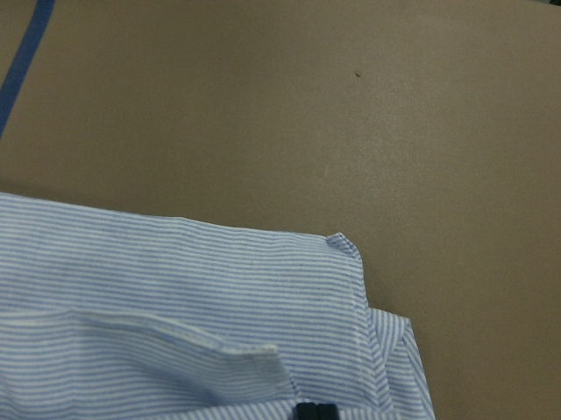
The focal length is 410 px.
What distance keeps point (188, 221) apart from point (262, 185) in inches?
1.68

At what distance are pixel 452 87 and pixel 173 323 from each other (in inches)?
8.04

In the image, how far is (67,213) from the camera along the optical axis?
7.73 inches

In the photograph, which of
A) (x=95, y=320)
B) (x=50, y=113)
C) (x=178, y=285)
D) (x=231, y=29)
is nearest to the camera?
(x=95, y=320)

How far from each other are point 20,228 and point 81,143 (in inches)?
2.05

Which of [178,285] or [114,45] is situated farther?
[114,45]

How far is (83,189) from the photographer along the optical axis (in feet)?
0.68

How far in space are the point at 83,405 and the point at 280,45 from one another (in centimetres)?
20.8

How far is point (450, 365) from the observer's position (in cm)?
19.7

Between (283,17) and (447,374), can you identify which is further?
(283,17)

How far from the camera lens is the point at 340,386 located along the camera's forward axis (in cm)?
17.2

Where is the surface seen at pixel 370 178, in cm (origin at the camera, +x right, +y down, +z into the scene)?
(4.9, -1.7, 22.2)

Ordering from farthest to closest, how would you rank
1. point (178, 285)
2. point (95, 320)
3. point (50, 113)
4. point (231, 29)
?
point (231, 29) → point (50, 113) → point (178, 285) → point (95, 320)

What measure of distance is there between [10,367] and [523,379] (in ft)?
0.76

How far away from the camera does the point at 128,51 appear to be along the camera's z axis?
0.23m

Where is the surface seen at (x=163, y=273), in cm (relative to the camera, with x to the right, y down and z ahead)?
(-5.6, 3.1, 19.2)

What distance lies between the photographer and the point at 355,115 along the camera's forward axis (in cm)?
23.1

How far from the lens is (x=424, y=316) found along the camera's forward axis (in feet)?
0.67

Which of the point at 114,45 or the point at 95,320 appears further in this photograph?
the point at 114,45

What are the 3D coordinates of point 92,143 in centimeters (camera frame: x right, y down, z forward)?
(-9.9, -3.5, 21.3)

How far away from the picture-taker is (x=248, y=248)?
20.2cm

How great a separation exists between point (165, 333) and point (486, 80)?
230 millimetres

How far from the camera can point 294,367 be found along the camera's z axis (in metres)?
0.17
